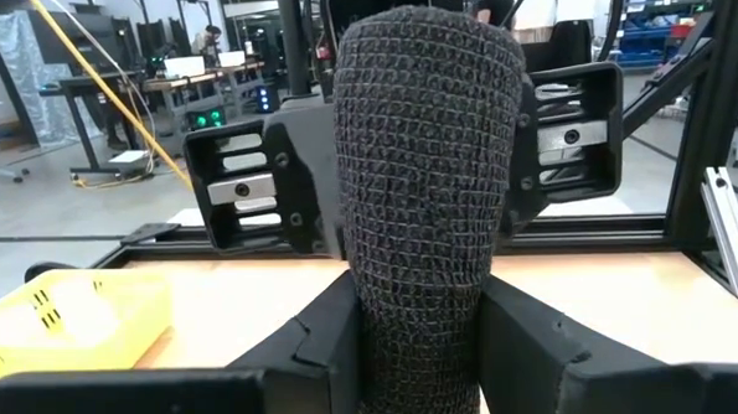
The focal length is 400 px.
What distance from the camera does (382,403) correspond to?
0.09m

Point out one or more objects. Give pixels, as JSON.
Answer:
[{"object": "black mesh-wrapped roll", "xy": [424, 169]}]

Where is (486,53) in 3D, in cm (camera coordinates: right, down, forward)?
(2.2, -2.9, 7.5)

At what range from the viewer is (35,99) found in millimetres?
4729

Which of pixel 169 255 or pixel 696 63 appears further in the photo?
pixel 169 255

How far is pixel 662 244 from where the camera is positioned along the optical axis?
489 millimetres

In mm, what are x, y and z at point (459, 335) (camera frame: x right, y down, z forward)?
(19, 27, 85)

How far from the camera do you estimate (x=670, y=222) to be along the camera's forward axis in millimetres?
492

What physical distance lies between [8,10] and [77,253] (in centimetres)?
390.6

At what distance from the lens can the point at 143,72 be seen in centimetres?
420.2

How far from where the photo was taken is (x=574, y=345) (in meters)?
0.06

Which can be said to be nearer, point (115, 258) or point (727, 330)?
point (727, 330)

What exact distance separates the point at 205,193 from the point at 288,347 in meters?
0.13

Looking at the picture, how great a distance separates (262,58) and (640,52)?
498.5cm

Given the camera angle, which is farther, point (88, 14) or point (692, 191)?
point (88, 14)

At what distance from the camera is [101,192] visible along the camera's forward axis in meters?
3.56

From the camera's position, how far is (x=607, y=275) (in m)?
0.45

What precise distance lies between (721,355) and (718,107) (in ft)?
0.86
